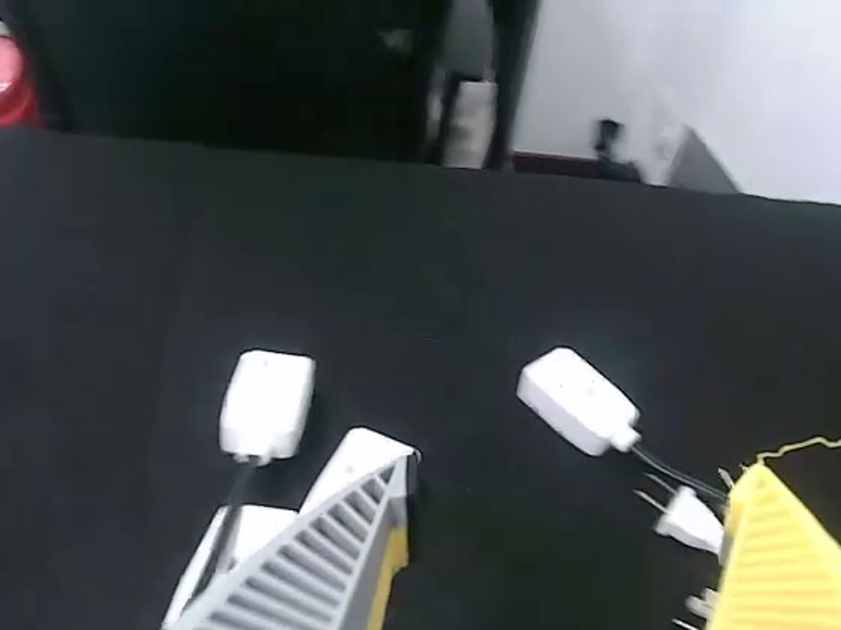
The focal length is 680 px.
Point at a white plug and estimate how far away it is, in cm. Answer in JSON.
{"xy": [265, 404], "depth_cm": 27.4}
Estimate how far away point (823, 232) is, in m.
0.47
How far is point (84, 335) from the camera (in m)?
0.31
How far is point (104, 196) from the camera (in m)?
0.38
